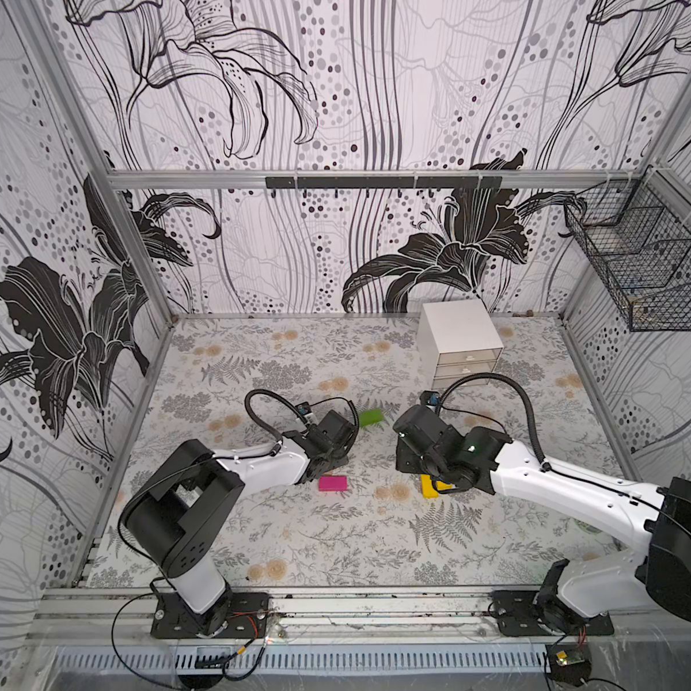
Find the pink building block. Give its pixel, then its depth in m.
(331, 483), 0.909 m
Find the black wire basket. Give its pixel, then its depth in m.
(659, 255), 0.906 m
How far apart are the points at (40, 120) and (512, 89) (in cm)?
88.1
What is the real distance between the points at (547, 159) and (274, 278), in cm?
72.5
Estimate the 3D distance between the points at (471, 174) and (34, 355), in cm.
94.6
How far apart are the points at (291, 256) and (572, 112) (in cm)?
70.4
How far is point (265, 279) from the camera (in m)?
1.18
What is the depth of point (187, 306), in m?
1.25
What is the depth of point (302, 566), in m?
0.81
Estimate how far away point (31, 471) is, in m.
0.75
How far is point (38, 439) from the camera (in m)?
0.76
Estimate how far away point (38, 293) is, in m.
0.75
